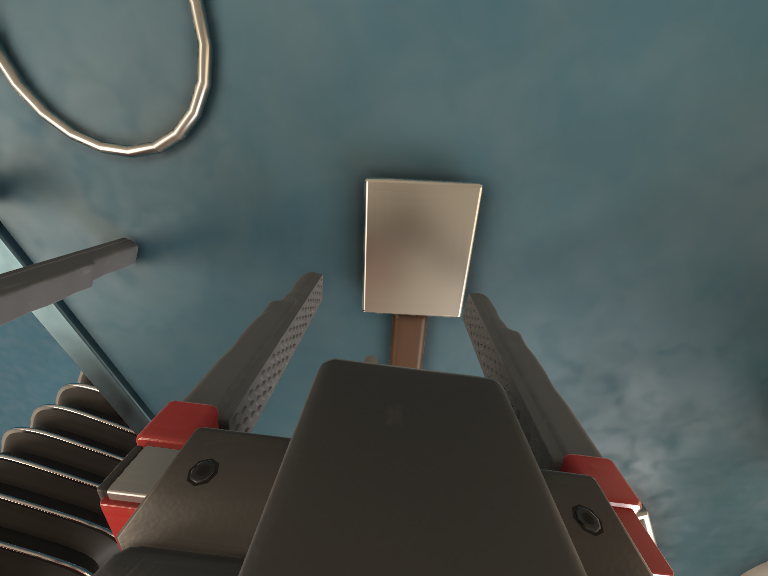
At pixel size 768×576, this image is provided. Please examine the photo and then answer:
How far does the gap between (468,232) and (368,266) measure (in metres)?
0.066

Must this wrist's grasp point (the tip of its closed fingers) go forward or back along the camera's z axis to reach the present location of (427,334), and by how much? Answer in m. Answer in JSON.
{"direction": "forward", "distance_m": 0.063}

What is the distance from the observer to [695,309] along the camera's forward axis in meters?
0.215

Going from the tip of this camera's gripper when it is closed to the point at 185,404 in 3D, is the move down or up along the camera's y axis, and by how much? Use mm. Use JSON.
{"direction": "down", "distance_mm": 24}

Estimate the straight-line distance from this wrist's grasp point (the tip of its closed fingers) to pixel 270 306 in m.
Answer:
0.069

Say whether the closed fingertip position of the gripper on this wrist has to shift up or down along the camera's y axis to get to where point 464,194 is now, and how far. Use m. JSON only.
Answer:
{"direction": "up", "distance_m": 0.059}

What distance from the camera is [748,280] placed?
20.5 cm

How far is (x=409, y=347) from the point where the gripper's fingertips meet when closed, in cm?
7.0

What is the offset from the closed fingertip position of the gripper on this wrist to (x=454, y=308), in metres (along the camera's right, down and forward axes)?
(0.043, 0.009, 0.036)

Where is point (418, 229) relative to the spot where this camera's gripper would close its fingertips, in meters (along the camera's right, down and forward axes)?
(0.016, -0.041, 0.015)

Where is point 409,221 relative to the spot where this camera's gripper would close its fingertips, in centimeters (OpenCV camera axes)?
(1.0, -4.5, 1.3)

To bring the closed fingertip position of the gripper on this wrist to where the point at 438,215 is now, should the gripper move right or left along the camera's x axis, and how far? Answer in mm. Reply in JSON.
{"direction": "right", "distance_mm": 27}

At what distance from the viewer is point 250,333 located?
0.348 feet

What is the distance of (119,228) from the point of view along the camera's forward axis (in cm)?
20.7

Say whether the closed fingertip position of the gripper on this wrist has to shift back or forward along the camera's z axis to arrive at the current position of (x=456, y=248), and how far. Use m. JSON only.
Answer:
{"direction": "forward", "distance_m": 0.019}

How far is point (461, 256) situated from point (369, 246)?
2.32 inches

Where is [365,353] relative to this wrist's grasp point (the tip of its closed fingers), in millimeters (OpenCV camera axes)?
(-21, 48, 73)

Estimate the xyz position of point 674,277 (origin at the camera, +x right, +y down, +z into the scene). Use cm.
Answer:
(20.1, -0.7, 20.6)

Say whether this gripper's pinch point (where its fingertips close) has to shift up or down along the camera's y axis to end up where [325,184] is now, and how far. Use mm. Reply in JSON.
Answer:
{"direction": "up", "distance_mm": 71}

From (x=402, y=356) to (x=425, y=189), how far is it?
12.3 cm
